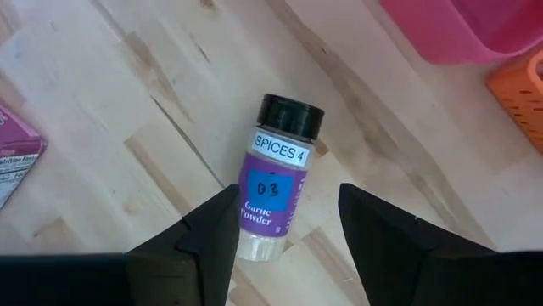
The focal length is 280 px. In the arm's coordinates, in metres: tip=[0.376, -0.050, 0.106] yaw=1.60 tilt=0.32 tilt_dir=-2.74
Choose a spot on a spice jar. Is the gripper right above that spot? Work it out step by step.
Spice jar: pixel (276, 173)
Going straight down, the gripper lands at: (300, 174)
Error right in the image ≈ -0.015 m
Error up in the image ≈ 0.000 m
Image right, in the arm's axes = (cos(yaw), sin(yaw)) = (cos(1.60), sin(1.60)) = (-0.029, 1.000)
Image up, in the arm's axes = (-sin(yaw), cos(yaw)) = (-1.000, -0.029)
Move = error right · image right + error up · image up = -0.015 · (-0.029, 1.000) + 0.000 · (-1.000, -0.029) = (0.000, -0.015) m
Target = tip + move = (0.376, -0.050) + (0.000, -0.015) = (0.376, -0.065) m
Length of the move = √(0.000² + (-0.015)²) = 0.015 m
Lined up (within 0.02 m)? 0.015 < 0.02, so yes
